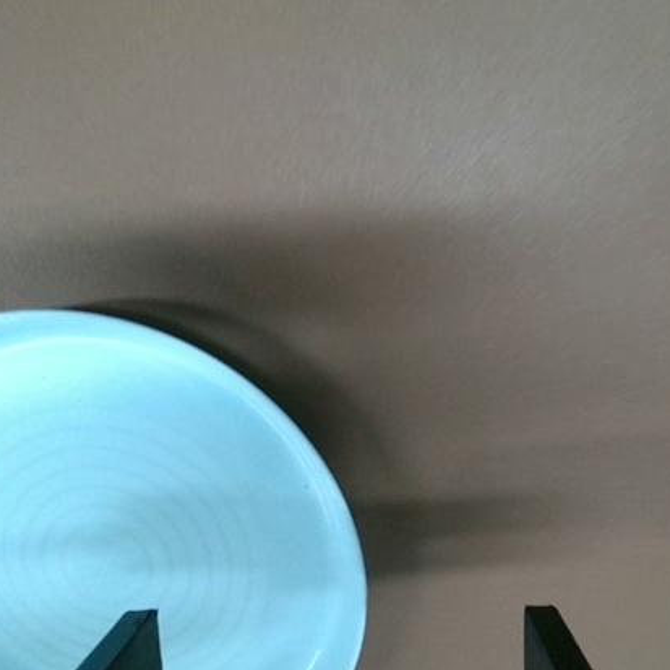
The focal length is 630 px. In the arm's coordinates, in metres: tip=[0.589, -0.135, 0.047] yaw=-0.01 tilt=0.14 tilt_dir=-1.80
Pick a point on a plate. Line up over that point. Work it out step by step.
Plate: at (104, 536)
Where the gripper would land: (354, 534)
Gap right in the image ~ -0.089 m
Gap up in the image ~ -0.005 m
Image right, in the arm's axes = (cos(yaw), sin(yaw)) = (cos(-0.01), sin(-0.01)) = (1.000, -0.010)
Image up, in the arm's axes = (-sin(yaw), cos(yaw)) = (0.010, 1.000)
Move = gap right * image right + gap up * image up = -0.089 * (1.000, -0.010) + (-0.005) * (0.010, 1.000) = (-0.089, -0.004) m
New position = tip + move = (0.589, -0.135) + (-0.089, -0.004) = (0.500, -0.139) m
Distance to move = sqrt((-0.089)**2 + (-0.004)**2) = 0.089 m
Lined up before moving (within 0.02 m)? 0.089 >= 0.02, so no
